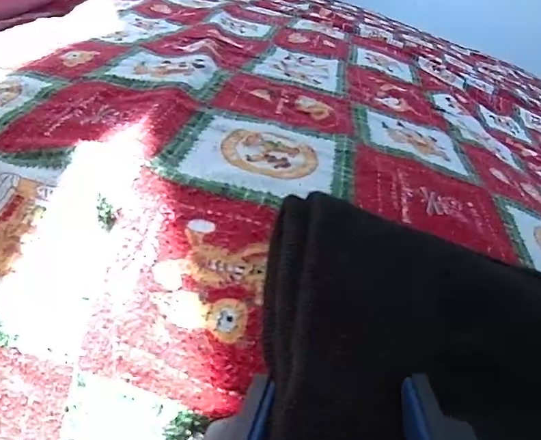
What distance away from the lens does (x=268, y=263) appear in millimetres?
138

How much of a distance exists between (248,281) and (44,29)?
38.7 cm

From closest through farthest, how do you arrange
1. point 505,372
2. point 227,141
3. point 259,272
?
point 505,372
point 259,272
point 227,141

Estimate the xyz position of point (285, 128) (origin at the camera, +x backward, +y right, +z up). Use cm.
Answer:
(-25.3, 0.8, 5.6)

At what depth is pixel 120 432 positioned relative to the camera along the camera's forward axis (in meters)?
0.10

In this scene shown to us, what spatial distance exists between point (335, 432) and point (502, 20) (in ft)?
8.36

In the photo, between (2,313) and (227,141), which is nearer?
(2,313)

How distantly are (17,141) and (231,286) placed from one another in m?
0.14

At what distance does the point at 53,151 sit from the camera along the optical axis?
18.5 cm

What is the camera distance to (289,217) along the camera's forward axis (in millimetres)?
143

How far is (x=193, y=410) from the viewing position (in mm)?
111

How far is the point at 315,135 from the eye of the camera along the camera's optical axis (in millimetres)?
254

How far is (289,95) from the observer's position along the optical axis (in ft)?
1.00

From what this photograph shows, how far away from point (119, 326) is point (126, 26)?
0.39 meters

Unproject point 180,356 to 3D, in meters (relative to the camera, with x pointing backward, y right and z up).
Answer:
(-0.124, -0.029, -0.041)

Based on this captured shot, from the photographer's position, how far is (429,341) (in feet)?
0.40

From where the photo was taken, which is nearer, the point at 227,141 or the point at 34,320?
the point at 34,320

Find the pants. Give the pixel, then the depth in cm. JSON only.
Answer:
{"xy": [489, 361], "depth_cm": 12.1}
